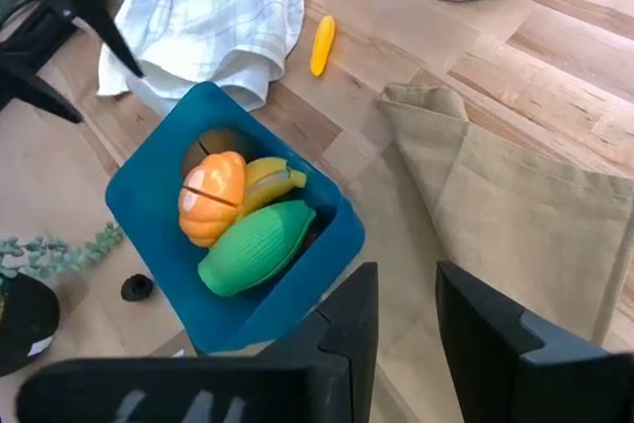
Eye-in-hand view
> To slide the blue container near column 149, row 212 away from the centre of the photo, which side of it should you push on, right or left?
Right
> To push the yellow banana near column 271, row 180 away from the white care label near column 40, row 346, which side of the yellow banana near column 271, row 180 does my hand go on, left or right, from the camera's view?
Left
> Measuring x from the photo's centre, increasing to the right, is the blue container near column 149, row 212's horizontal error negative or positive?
Negative
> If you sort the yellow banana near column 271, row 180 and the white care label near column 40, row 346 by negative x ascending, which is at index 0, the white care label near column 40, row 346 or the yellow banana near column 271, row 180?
The yellow banana
